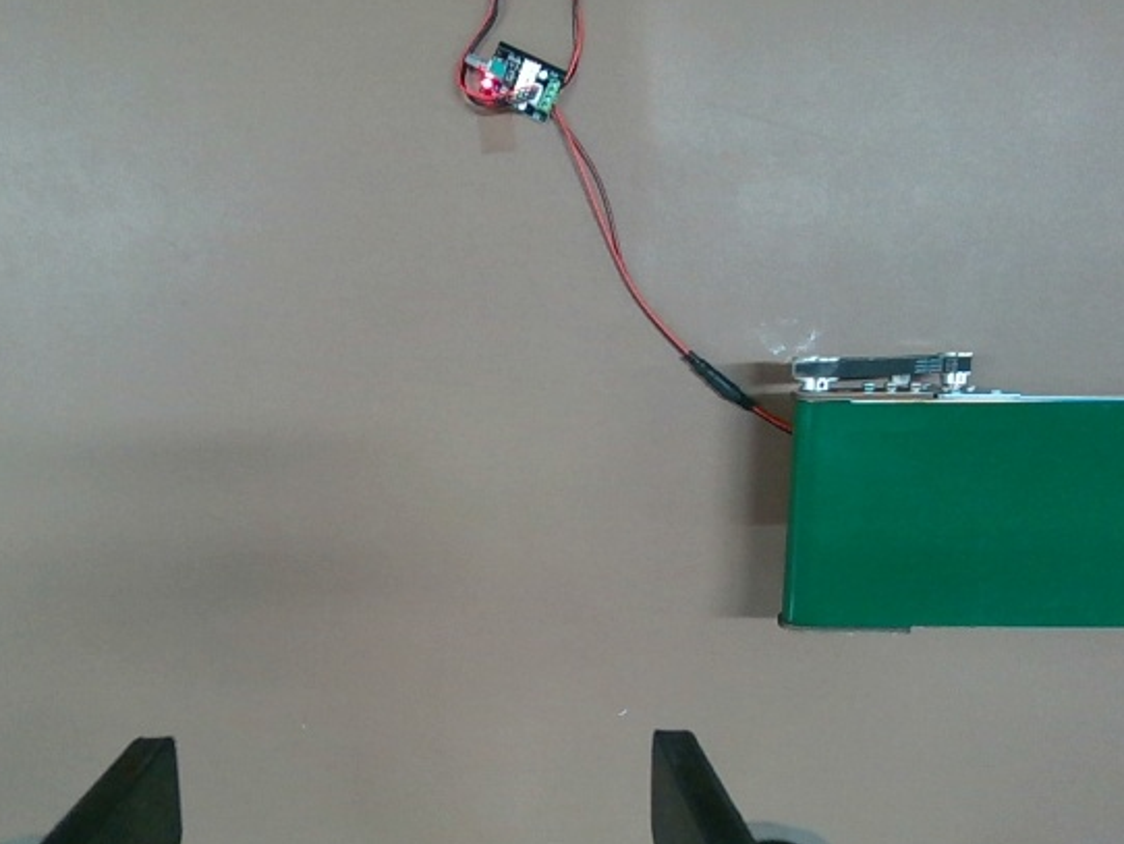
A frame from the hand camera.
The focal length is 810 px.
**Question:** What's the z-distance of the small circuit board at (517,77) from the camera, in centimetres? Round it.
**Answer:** Looks like 53 centimetres.

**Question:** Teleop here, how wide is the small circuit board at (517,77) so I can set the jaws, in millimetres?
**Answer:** Around 32 millimetres across.

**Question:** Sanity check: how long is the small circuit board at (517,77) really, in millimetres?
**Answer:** around 53 millimetres

